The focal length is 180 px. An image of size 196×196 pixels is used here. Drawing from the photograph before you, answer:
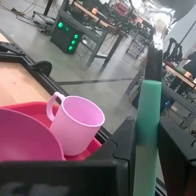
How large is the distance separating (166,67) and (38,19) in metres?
2.869

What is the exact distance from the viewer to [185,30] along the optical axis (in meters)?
3.325

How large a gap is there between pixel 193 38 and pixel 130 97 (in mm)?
1763

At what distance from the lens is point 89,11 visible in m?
3.323

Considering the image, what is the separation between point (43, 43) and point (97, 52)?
0.980 m

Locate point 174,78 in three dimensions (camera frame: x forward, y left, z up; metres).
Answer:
(3.152, -1.448, 0.370)

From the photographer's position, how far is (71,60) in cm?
330.5

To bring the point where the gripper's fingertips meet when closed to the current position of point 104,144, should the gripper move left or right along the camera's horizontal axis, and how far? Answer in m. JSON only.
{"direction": "left", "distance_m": 0.026}

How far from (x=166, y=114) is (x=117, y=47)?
196.9 cm

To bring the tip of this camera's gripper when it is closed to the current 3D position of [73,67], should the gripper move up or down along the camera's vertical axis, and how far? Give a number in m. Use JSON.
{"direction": "up", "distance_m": 0.548}

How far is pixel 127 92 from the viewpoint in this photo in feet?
11.083

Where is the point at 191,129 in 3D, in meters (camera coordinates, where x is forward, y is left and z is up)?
(3.055, -1.754, -0.591)

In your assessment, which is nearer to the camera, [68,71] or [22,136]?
[22,136]

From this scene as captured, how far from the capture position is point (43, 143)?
0.873ft

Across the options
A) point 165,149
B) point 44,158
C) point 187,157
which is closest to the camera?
point 187,157

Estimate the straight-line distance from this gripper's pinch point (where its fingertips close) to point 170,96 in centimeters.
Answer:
292.2

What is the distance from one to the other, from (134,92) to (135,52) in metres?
1.267

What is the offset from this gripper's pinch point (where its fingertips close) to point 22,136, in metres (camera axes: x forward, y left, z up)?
(0.166, 0.135, -0.038)

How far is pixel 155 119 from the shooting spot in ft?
0.297

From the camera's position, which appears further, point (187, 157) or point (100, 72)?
point (100, 72)

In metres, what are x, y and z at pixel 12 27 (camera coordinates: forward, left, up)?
(3.206, 1.405, 1.180)

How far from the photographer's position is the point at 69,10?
3612 millimetres

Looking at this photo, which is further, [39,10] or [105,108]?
[39,10]

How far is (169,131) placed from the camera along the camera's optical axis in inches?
3.03

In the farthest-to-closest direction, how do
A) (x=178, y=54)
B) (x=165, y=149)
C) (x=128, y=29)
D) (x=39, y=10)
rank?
(x=39, y=10) → (x=128, y=29) → (x=178, y=54) → (x=165, y=149)

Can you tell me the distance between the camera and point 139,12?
10.3cm

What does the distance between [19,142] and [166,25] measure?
0.252 m
